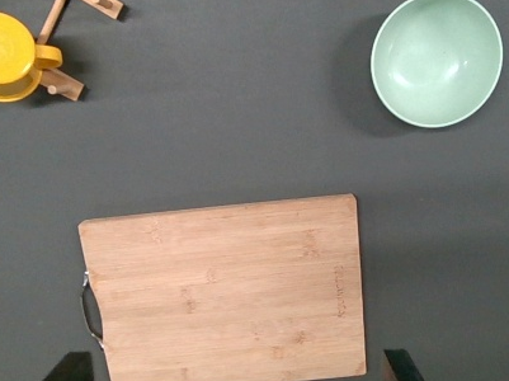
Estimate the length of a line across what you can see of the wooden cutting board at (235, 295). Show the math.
Actual span ≈ 32.3 cm
Endpoints: (99, 309), (361, 284)
Span in pixels = √((361 − 99)² + (309 − 284)²) = 263 px
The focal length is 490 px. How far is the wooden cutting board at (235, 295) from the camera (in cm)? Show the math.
Depth = focal length × actual span / span in pixels = 490 × 32.3 / 263 = 60.2 cm
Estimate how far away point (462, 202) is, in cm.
58.5
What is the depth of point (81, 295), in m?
0.61
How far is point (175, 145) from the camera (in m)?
0.57
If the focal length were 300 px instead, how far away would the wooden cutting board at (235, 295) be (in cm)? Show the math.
Depth = focal length × actual span / span in pixels = 300 × 32.3 / 263 = 36.8 cm
